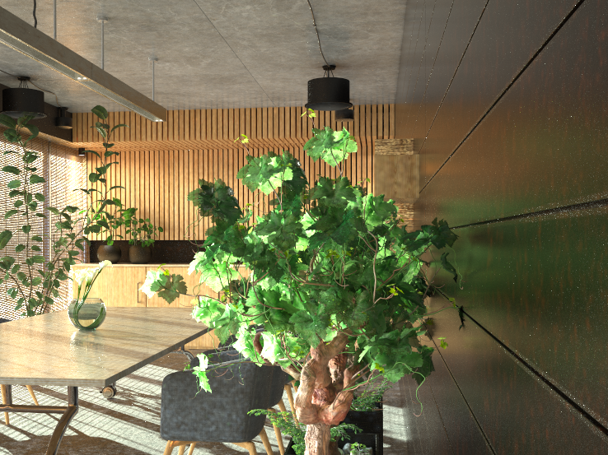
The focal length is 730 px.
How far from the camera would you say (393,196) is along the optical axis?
4.02 meters

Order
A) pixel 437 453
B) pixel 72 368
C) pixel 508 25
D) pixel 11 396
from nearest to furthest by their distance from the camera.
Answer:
pixel 508 25
pixel 437 453
pixel 72 368
pixel 11 396

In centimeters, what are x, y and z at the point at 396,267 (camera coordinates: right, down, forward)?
(29, 13, 227)

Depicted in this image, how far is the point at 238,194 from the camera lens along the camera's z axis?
1164 cm

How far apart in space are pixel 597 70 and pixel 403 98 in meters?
5.99

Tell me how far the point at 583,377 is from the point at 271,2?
537 cm

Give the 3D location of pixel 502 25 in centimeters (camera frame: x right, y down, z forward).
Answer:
(35, -35, 130)

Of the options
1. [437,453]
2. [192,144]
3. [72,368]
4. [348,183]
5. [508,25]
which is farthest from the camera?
[192,144]

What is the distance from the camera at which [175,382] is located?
430 cm

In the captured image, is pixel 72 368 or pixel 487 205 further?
pixel 72 368

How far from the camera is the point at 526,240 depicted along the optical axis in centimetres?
109

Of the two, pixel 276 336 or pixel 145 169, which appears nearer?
pixel 276 336

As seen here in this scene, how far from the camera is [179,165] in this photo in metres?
11.7

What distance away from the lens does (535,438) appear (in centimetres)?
102

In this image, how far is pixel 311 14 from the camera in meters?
6.09

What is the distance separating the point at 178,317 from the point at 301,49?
9.38 feet

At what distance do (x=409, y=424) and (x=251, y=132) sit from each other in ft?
19.6

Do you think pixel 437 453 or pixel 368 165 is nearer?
pixel 437 453

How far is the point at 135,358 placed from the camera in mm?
4266

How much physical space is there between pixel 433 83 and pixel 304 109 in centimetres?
737

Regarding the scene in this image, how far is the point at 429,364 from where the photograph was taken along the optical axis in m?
1.97

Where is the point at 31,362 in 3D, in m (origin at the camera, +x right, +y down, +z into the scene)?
(-1.56, 0.77, 4.10)

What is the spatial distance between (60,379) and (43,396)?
167 inches
